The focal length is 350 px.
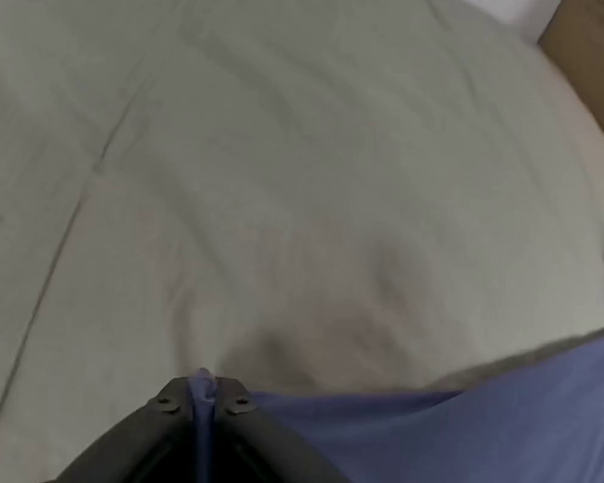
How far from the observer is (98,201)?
0.139m

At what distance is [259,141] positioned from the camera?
0.188 meters

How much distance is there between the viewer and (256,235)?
158mm

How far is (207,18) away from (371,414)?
0.988 ft

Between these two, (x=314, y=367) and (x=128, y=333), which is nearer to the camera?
(x=128, y=333)

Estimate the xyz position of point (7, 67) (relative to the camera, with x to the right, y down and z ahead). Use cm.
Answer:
(-19.7, -12.6, 15.8)

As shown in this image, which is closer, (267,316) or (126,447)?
(126,447)

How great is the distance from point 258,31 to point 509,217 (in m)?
0.244

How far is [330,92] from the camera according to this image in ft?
0.772

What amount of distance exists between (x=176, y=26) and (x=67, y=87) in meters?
0.112

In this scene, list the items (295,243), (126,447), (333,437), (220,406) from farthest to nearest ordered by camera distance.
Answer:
(295,243) → (333,437) → (220,406) → (126,447)

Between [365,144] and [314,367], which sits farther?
[365,144]

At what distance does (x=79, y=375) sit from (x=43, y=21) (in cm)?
28.8

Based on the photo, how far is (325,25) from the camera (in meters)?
0.297

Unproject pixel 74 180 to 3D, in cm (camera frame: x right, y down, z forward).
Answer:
(-10.8, -3.0, 13.9)

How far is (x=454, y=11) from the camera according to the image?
531mm

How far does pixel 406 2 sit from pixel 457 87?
0.238 meters

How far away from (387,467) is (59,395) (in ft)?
0.454

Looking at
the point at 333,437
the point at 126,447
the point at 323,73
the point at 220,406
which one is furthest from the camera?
the point at 323,73

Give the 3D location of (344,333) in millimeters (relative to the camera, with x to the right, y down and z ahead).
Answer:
(20, 40, 151)

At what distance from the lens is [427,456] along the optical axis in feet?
0.456

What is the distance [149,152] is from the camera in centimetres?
16.1

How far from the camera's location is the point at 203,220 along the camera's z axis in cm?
15.3
